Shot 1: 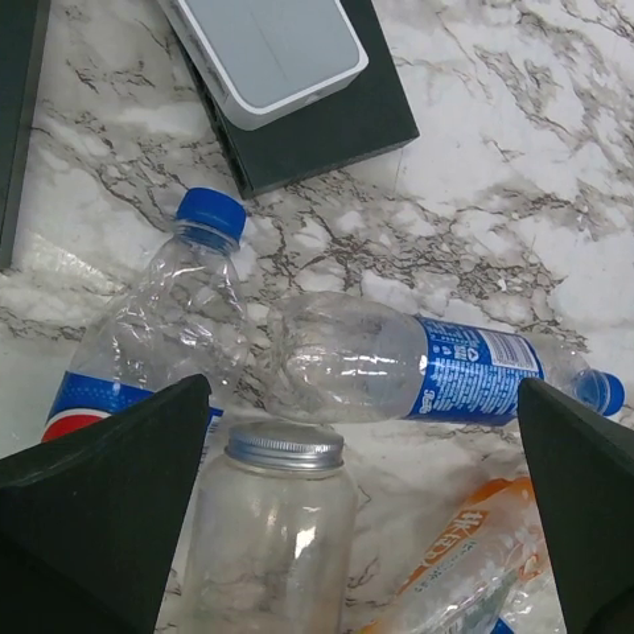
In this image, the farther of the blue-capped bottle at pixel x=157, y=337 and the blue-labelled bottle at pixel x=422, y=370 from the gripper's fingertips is the blue-capped bottle.
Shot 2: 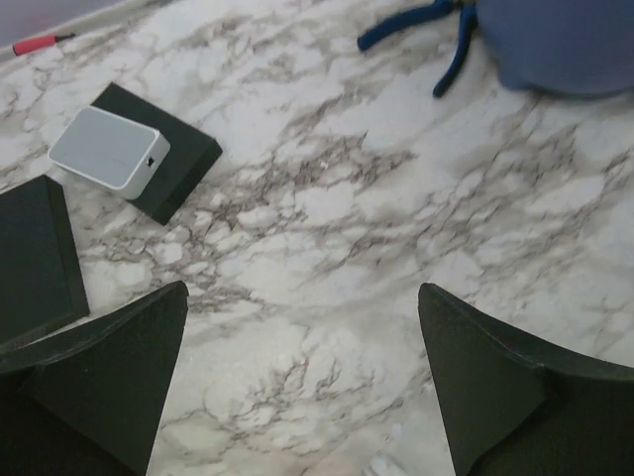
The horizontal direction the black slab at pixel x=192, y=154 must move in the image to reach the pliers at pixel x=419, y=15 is right.
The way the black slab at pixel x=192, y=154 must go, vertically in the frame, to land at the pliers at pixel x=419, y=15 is up.
